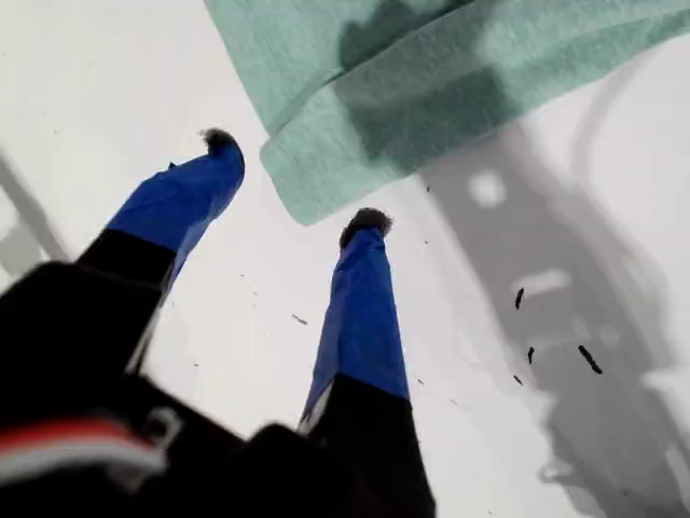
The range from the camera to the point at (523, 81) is 18.2 cm.
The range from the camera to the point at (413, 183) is 22.3 cm.
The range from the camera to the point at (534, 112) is 18.6 cm.
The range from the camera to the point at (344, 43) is 20.7 cm.
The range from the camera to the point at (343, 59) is 21.0 cm.
